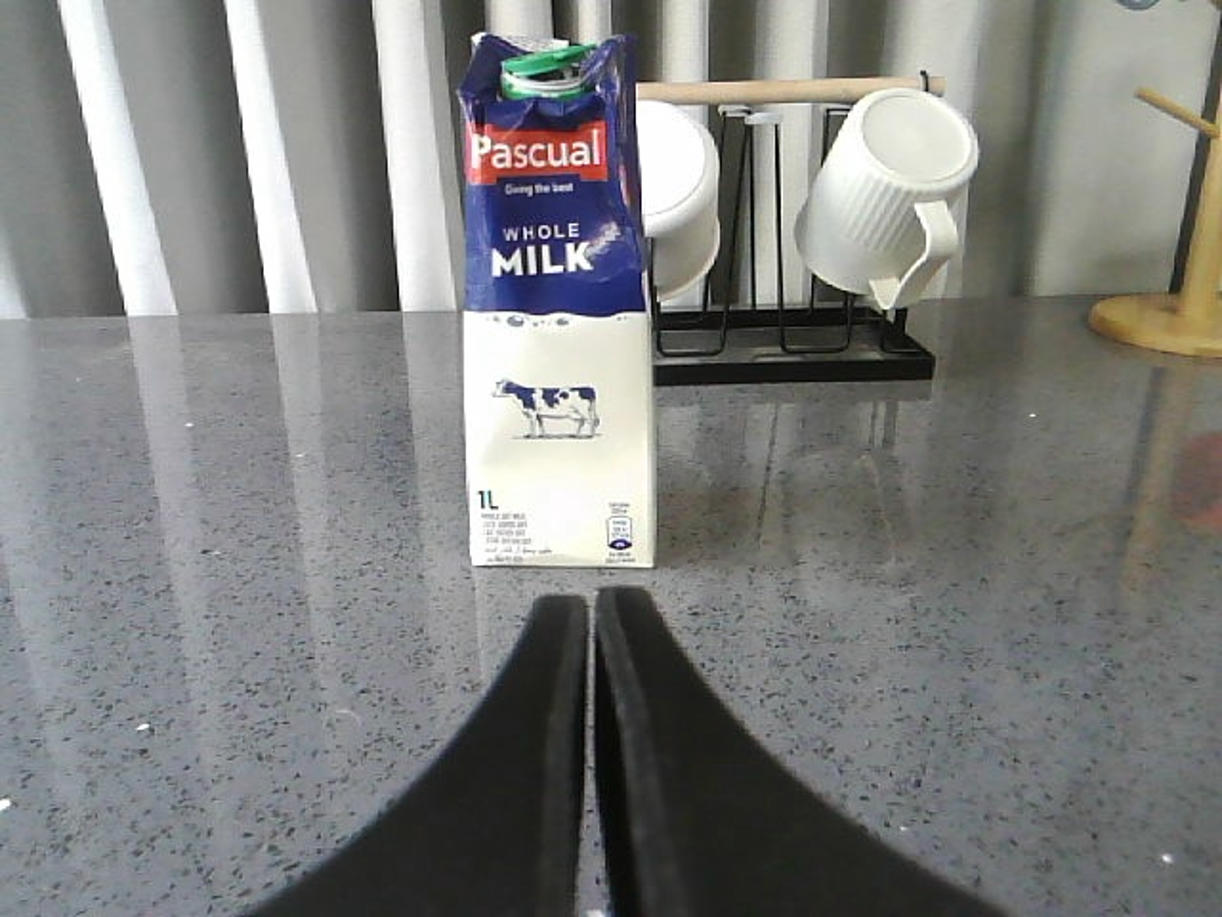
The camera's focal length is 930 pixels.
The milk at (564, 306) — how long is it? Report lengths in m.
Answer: It's about 0.182 m long.
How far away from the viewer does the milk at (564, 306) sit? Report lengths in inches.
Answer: Approximately 13.0 in.
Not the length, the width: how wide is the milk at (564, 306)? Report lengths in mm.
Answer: Roughly 64 mm.
